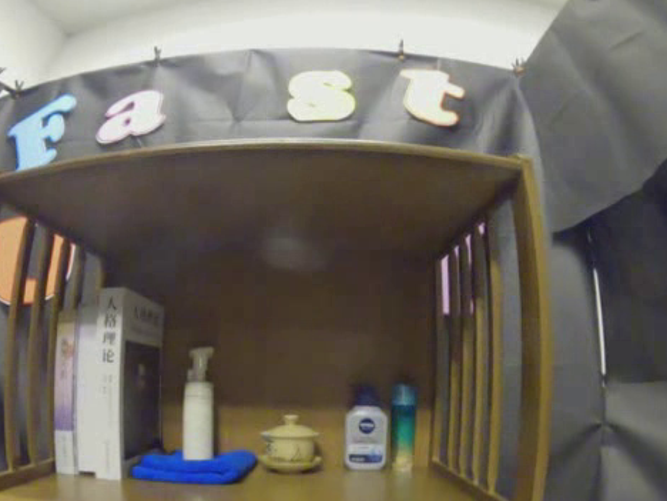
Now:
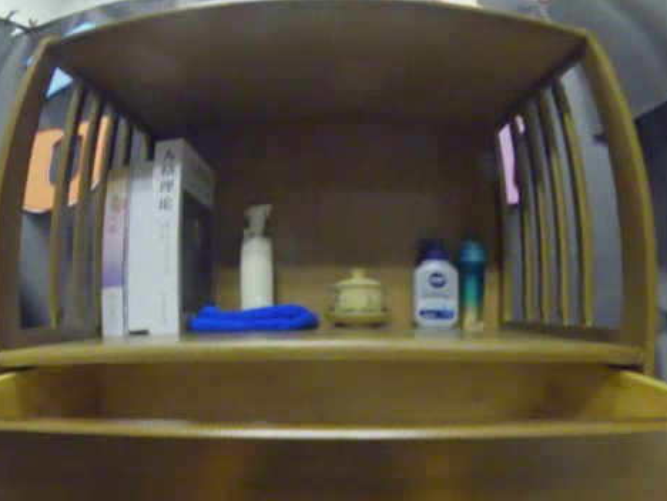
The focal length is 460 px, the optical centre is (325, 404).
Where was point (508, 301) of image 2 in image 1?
[436, 442]
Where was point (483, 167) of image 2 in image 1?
[423, 299]
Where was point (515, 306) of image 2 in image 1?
[440, 449]
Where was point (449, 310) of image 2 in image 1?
[378, 454]
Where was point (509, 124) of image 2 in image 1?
[448, 255]
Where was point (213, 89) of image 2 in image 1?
[156, 227]
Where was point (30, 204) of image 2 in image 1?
[3, 297]
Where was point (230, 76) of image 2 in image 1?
[169, 217]
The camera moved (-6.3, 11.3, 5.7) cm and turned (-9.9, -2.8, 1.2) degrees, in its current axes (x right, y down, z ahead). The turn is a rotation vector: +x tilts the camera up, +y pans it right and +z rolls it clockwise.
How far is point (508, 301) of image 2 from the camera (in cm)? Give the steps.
Same point in image 1: (436, 442)
Lens distortion: too large to triangulate
Depth by eye ~ 61.9 cm
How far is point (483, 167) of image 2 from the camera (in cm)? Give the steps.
Same point in image 1: (423, 299)
Lens distortion: too large to triangulate
Depth by eye ~ 59.4 cm
